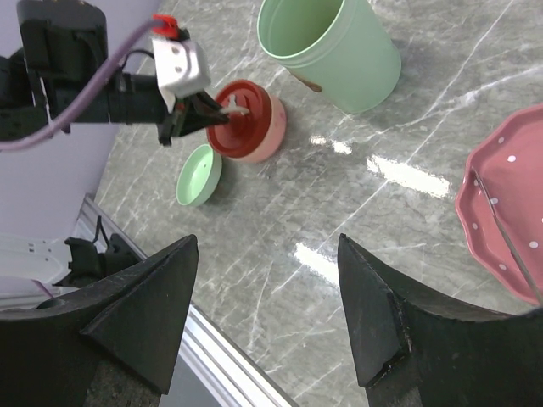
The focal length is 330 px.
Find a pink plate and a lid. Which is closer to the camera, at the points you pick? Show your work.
Pink plate: at (507, 160), depth ≈ 32.7 cm
Lid: at (234, 139), depth ≈ 48.6 cm
Compare the depths: 32.7 < 48.6
Closer: pink plate
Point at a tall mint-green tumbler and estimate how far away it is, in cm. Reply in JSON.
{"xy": [333, 44], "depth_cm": 31.1}
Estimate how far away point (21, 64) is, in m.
0.32
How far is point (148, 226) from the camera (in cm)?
69.1
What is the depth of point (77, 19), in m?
0.29
